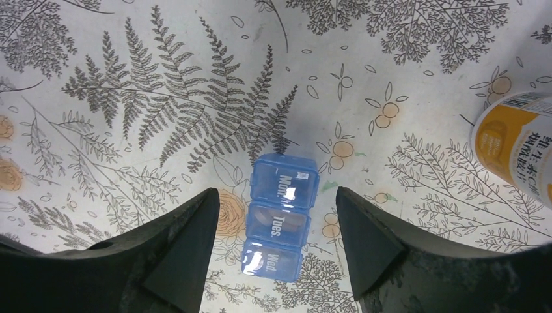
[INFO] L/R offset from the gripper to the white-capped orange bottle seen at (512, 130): right 11.4 cm
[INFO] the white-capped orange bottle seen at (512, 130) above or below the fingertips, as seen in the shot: above
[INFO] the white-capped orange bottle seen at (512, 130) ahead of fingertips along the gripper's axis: 1.5 cm
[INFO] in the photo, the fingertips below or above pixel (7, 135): below
